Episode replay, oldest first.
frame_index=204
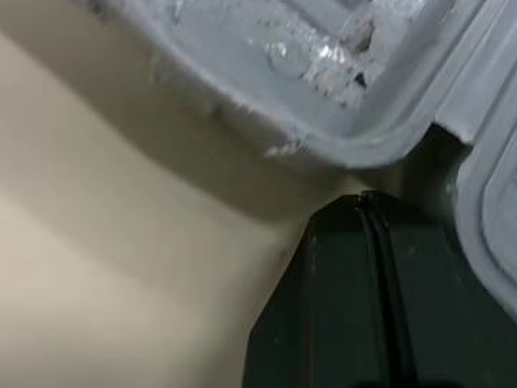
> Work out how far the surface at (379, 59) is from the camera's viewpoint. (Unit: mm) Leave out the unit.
95
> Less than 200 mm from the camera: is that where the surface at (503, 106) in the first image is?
yes
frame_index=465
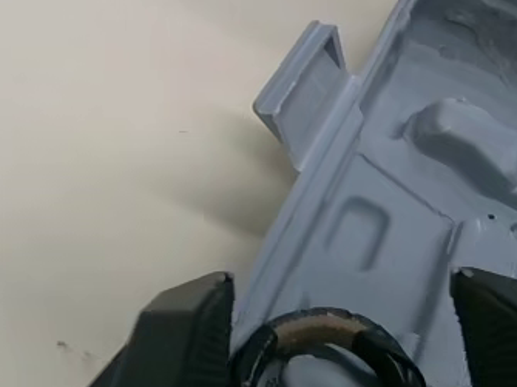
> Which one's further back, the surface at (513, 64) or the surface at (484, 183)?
surface at (513, 64)
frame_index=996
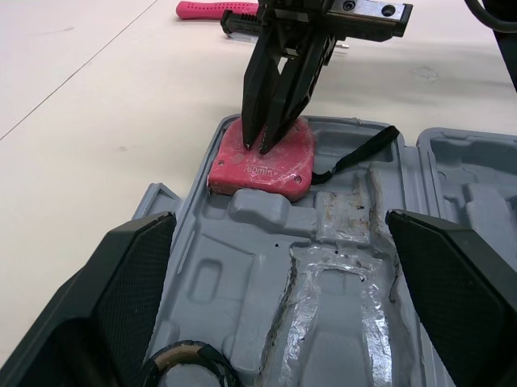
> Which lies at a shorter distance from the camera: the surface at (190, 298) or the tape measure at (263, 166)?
surface at (190, 298)
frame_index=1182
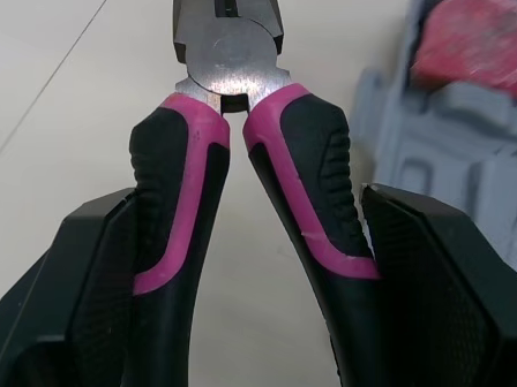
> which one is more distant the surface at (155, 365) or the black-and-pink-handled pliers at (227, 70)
black-and-pink-handled pliers at (227, 70)
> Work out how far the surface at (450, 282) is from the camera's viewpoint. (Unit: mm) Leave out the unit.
65
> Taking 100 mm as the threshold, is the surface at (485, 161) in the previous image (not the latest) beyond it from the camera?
yes
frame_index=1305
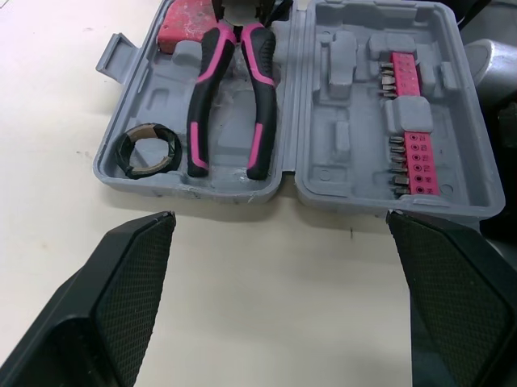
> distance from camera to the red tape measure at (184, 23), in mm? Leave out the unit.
259
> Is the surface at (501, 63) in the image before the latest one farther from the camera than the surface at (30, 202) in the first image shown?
yes
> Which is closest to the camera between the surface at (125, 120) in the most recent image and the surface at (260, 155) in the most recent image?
surface at (260, 155) in the most recent image
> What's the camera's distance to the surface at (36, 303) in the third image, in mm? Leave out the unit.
171
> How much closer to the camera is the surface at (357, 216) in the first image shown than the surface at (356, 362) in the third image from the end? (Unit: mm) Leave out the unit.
49
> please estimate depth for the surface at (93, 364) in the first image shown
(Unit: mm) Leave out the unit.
84
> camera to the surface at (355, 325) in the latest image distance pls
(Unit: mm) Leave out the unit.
166
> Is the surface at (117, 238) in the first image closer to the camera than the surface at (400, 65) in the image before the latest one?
yes
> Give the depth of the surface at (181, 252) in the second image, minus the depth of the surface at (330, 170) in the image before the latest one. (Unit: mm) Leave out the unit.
72
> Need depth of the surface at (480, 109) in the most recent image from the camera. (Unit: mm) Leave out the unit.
219
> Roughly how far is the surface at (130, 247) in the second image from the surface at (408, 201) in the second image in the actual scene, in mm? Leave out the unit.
78
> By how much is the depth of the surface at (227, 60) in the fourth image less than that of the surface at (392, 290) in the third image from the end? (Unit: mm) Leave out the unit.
40
